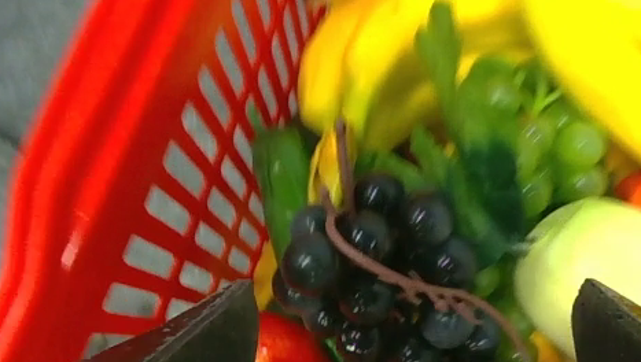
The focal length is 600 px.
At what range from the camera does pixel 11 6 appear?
1.529 feet

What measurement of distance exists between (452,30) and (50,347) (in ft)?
0.51

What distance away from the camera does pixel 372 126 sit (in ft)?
0.80

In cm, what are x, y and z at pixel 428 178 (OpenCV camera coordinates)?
(4.1, -0.1, 21.8)

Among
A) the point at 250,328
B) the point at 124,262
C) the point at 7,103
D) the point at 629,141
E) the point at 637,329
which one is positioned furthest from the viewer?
the point at 7,103

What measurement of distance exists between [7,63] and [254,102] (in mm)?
261

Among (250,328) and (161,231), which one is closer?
(250,328)

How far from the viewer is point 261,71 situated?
0.28 m

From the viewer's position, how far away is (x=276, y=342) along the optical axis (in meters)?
0.23

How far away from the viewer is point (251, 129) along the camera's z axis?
0.27m

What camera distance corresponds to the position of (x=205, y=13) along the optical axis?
0.20 metres

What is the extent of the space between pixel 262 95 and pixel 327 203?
0.367 feet

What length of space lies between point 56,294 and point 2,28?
0.36 m

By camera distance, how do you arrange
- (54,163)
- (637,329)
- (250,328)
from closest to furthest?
1. (637,329)
2. (250,328)
3. (54,163)

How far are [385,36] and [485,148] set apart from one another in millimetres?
78

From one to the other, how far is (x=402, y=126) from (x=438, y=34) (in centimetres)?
5.8

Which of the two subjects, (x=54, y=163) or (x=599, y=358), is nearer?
(x=599, y=358)

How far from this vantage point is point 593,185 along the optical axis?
0.739ft

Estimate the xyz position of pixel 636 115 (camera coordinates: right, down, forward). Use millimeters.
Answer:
(127, -27, 224)

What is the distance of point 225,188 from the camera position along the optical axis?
0.26 metres

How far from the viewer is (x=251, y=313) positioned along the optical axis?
146mm

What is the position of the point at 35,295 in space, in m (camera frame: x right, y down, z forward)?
(-0.071, 0.029, 0.162)

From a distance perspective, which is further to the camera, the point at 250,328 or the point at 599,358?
the point at 250,328
